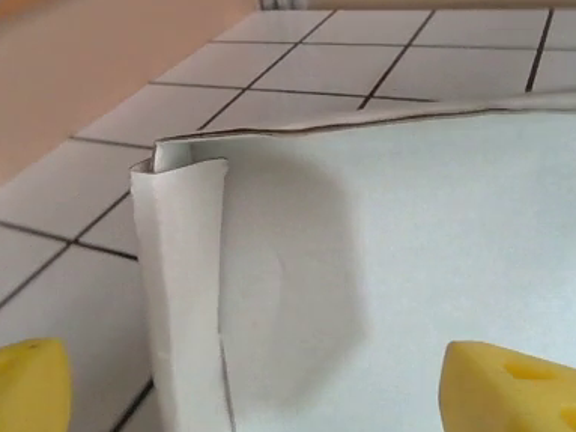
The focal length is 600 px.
jaw tips to the white thin-cardboard paper box at (554, 226) forward along the tool axis	30 mm
lateral correction for the white thin-cardboard paper box at (554, 226)	Right
